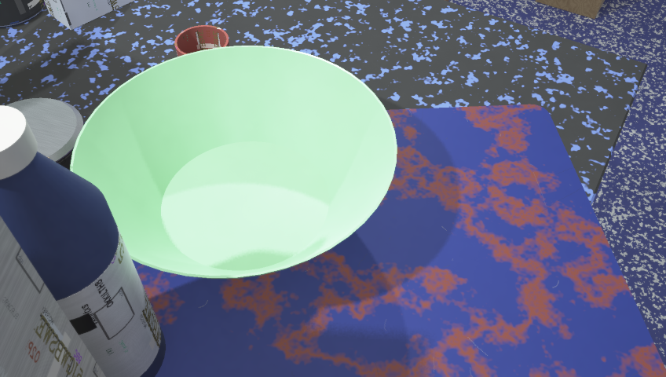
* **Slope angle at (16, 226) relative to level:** 65°
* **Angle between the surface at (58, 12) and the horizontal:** 90°
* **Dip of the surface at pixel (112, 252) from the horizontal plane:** 89°
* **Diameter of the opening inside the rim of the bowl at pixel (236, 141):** 216 mm
